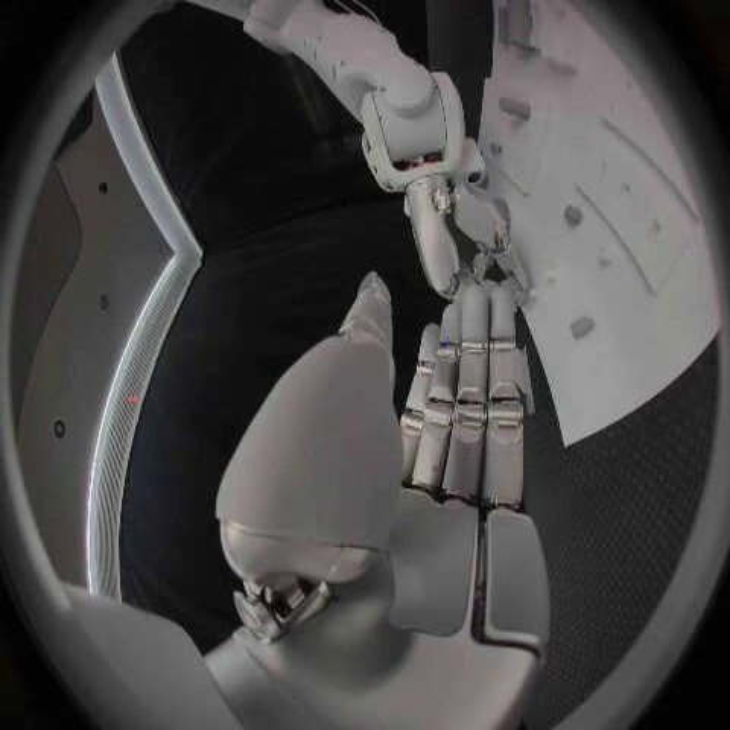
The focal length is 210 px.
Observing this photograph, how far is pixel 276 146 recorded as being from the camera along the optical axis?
3.121 feet

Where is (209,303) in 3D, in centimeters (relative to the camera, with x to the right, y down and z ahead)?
(-104.8, -32.4, 112.6)

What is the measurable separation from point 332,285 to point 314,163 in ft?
2.410

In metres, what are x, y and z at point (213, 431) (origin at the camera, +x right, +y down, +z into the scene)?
(-0.664, 0.229, 0.740)

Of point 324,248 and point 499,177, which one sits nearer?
point 499,177

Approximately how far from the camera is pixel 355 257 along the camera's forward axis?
103.8 centimetres

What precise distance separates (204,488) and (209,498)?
4.4cm

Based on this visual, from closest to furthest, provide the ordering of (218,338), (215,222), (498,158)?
(498,158)
(218,338)
(215,222)

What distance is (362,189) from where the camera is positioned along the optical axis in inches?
47.82

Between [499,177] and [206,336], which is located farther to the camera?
[206,336]

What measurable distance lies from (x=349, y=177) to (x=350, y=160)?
0.095 m

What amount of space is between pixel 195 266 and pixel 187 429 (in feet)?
4.120

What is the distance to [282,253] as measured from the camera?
3.892 feet

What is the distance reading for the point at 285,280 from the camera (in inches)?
41.58

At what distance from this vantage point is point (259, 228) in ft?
4.539

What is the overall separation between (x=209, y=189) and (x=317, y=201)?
0.847 meters

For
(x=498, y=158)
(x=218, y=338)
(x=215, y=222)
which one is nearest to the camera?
(x=498, y=158)

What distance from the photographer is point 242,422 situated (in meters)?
0.742

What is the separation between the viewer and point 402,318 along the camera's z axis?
2.740 ft

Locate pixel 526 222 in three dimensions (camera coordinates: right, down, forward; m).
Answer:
(0.214, -0.154, 0.210)

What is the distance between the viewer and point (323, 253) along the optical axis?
1103mm

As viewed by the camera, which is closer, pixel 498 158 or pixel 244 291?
pixel 498 158

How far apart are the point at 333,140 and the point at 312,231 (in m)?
0.486
